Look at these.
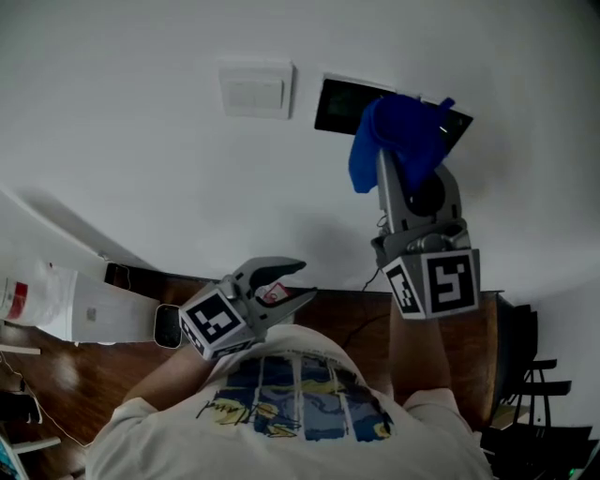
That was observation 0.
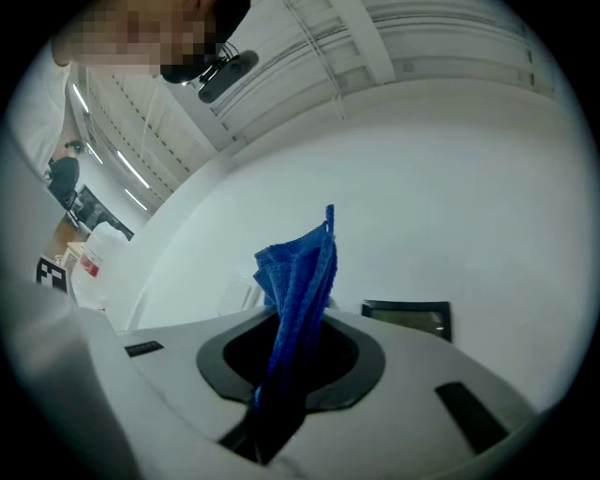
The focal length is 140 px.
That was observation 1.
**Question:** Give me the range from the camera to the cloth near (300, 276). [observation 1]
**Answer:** 0.073 metres.

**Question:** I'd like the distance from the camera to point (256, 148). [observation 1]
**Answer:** 1.119 metres.

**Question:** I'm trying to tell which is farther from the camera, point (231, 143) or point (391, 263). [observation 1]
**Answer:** Point (231, 143).

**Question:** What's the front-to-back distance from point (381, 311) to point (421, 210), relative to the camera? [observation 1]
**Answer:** 0.041 metres.

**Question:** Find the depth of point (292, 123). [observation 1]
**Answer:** 0.891 metres.

